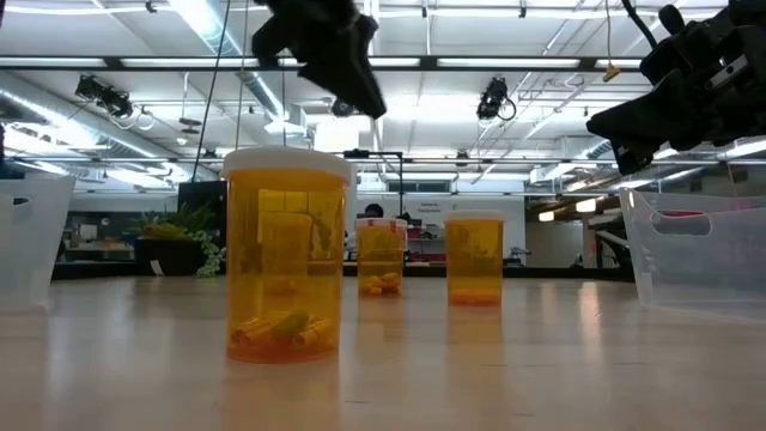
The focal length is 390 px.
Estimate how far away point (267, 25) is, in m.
0.27
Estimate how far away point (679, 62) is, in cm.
38.2
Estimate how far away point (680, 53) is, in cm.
37.7
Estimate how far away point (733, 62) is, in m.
0.32
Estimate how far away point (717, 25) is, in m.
0.36
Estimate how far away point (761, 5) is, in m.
0.37
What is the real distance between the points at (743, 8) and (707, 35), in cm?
7.1
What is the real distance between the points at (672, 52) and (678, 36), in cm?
1.4
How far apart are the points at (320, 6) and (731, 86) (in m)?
0.34
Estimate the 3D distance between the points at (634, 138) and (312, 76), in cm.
31.7
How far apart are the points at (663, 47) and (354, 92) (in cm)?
31.3
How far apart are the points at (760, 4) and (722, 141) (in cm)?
13.0
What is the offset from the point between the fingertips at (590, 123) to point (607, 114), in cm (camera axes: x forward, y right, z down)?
-1.0, 1.0, -0.7
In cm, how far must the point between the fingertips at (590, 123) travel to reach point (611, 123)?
1.8
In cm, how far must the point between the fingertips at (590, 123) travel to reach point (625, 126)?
3.0
